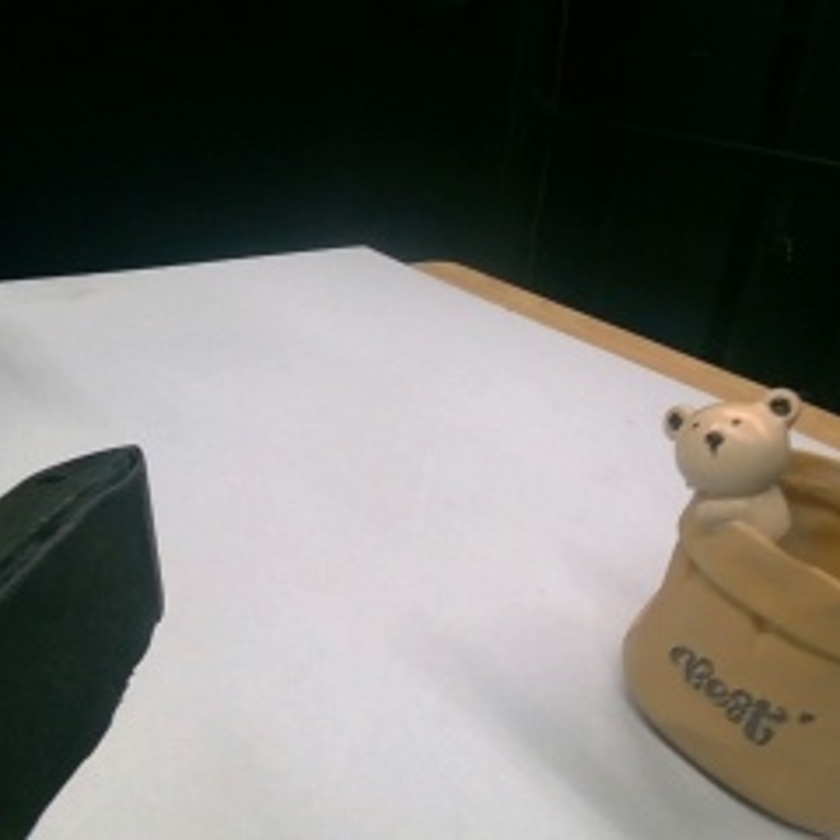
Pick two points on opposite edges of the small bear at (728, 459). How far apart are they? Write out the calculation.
True size ≈ 3.0 cm
Endpoints: (723, 522), (734, 403)
Apparent size = √((734 - 723)² + (522 - 403)²) = 120 px
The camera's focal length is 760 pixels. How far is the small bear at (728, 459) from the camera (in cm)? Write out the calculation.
Depth = focal length × true size / apparent size = 760 × 3.0 / 120 = 19.0 cm
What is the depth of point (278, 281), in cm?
58.4
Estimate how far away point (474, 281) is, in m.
0.712
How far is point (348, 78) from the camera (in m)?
1.057
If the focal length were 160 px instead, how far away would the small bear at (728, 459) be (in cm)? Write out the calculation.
Depth = focal length × true size / apparent size = 160 × 3.0 / 120 = 4.0 cm
